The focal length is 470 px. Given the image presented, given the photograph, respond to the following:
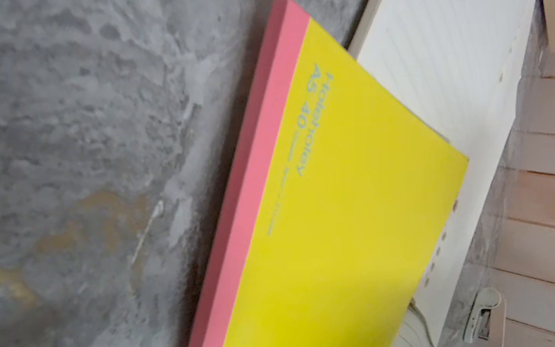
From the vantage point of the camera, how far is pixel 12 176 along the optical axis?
76 millimetres

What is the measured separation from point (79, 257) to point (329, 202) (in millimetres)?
88

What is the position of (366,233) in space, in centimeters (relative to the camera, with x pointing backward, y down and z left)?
(-18.9, 2.4, -3.5)

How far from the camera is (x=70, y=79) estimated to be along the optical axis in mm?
83

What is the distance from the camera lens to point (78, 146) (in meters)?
0.086

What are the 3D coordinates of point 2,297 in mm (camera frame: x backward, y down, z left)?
(-76, 20, 47)

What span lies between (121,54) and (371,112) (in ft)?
0.323

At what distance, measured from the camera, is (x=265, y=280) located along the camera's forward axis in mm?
134

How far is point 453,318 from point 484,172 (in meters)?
0.158

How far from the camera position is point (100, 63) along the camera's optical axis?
8.8 cm

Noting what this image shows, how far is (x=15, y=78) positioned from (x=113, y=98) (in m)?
0.019

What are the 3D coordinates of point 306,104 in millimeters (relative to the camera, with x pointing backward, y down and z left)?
(-131, -16, -7)

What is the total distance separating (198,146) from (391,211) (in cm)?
11.9

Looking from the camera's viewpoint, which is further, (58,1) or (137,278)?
(137,278)

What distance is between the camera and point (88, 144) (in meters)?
0.087

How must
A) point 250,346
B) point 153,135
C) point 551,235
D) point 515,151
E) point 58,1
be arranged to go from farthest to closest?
point 551,235
point 515,151
point 250,346
point 153,135
point 58,1

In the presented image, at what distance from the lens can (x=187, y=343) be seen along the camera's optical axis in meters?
0.120

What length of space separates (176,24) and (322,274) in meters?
0.095

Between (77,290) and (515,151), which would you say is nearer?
(77,290)

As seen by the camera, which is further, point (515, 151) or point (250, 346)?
point (515, 151)

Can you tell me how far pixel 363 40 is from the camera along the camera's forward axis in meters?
0.169

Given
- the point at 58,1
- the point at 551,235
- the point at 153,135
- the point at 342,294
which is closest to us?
the point at 58,1

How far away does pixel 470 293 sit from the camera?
522 mm
